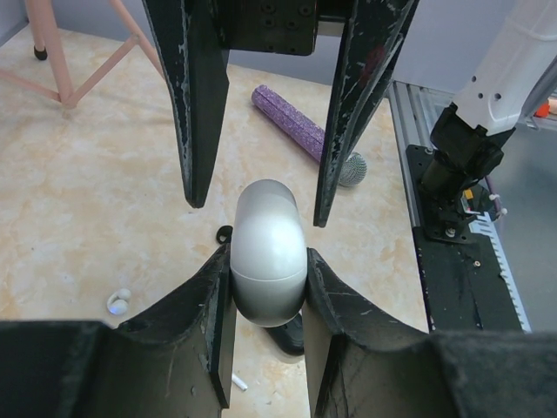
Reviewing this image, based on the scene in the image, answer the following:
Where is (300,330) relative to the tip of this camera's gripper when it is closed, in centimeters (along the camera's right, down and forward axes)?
(2.7, 10.4, 23.5)

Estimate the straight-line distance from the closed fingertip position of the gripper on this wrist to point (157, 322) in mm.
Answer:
78

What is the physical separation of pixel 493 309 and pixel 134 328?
0.503m

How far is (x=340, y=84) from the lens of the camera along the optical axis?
0.120 m

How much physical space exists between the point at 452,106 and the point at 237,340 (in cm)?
38.6

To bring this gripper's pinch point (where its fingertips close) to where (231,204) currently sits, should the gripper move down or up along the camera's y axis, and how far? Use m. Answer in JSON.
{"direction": "up", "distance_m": 0.026}

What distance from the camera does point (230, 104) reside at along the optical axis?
0.644 m

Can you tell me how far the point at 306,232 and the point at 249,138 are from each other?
193 mm

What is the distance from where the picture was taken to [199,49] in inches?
5.07

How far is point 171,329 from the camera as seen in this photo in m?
0.070

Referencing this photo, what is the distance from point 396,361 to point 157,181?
0.497 meters

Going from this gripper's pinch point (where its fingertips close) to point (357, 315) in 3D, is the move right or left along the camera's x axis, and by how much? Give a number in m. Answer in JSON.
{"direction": "right", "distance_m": 0.021}

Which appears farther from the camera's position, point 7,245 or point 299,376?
point 7,245

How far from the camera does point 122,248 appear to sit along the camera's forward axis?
42.9cm

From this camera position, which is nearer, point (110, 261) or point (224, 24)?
point (224, 24)

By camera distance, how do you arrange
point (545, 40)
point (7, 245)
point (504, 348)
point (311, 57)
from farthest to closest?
point (311, 57) → point (7, 245) → point (545, 40) → point (504, 348)

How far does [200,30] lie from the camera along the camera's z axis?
12.7 centimetres

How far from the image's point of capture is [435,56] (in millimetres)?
752

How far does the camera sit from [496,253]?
1.735 ft

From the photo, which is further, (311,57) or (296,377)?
(311,57)

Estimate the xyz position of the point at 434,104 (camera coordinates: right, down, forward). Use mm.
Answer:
(315, -212, 765)

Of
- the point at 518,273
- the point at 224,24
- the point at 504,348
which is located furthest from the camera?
the point at 518,273

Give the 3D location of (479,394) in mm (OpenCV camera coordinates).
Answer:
(16, 15, 31)

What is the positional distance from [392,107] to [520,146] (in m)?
0.250

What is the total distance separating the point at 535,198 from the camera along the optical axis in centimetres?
62.6

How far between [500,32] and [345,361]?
46.6 cm

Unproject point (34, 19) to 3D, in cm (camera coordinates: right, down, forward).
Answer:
(-31.8, -24.6, 47.5)
